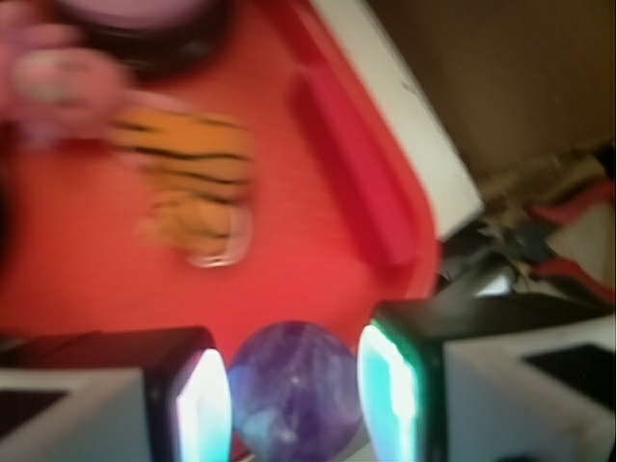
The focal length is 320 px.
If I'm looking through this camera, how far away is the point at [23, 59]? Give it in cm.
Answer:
I'd say 10 cm.
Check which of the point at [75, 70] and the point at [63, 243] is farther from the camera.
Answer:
The farther one is the point at [63, 243].
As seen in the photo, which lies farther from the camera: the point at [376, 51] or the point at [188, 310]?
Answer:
My answer is the point at [376, 51].
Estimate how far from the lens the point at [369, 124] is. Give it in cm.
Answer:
The camera is 14 cm from the point at [369, 124].
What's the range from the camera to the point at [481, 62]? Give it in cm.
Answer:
15 cm from the camera.
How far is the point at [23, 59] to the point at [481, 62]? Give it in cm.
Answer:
Just about 20 cm.
